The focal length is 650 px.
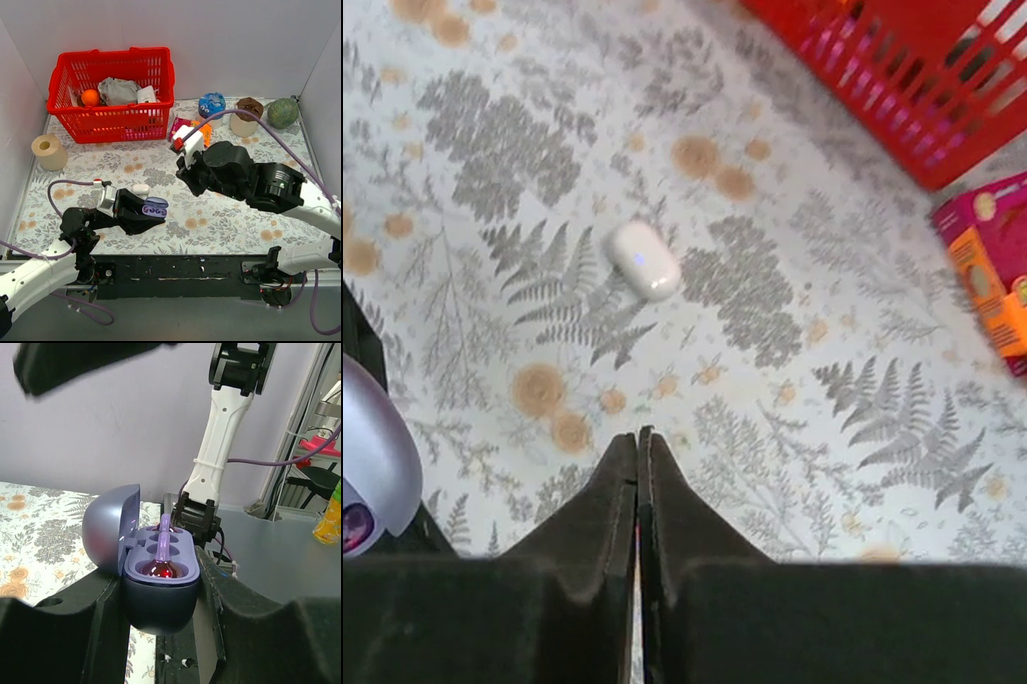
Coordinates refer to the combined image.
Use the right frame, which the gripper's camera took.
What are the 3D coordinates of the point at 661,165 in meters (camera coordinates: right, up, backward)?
(-0.020, 0.148, -0.549)

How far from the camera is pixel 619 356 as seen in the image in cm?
50.1

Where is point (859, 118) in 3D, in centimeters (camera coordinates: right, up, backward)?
(15.0, 19.3, -57.5)

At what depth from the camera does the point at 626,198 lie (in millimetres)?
537

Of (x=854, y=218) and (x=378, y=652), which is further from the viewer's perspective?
(x=854, y=218)

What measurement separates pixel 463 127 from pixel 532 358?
207mm

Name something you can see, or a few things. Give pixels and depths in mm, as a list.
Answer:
- white capsule (645, 259): 500 mm

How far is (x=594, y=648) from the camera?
0.050 meters

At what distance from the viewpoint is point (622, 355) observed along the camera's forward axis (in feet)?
1.645

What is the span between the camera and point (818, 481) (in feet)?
1.628

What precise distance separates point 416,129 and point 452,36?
9.5cm

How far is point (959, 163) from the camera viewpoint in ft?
1.699

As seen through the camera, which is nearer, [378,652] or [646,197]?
[378,652]

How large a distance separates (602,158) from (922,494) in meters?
0.371

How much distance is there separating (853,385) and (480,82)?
401mm

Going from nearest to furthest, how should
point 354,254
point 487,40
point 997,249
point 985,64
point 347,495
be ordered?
1. point 347,495
2. point 985,64
3. point 354,254
4. point 997,249
5. point 487,40

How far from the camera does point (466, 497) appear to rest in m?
0.457

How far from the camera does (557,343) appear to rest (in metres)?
0.497
